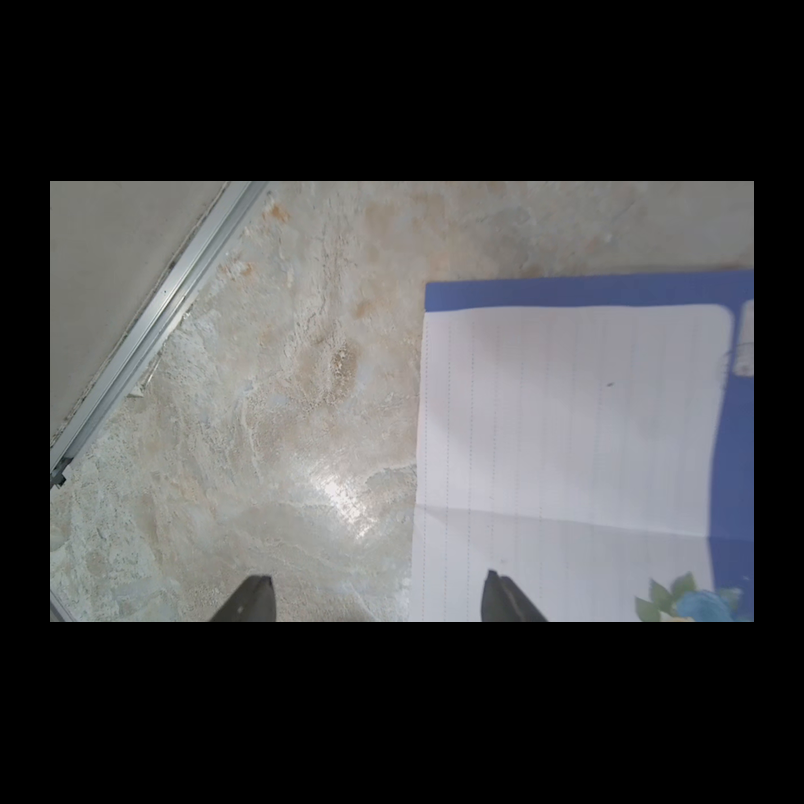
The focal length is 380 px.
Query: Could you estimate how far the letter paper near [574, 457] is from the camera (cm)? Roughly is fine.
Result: 15 centimetres
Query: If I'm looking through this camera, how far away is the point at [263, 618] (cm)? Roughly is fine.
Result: 9 centimetres
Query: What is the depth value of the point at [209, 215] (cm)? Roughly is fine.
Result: 17 centimetres
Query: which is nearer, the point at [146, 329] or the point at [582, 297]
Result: the point at [582, 297]
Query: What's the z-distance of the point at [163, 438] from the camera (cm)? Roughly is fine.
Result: 19 centimetres
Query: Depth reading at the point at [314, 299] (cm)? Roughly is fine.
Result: 16 centimetres
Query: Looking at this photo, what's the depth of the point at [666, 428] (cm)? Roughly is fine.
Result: 14 centimetres
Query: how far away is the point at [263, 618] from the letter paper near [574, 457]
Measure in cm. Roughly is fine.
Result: 12 centimetres
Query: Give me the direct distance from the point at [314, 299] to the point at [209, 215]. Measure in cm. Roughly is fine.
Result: 7 centimetres
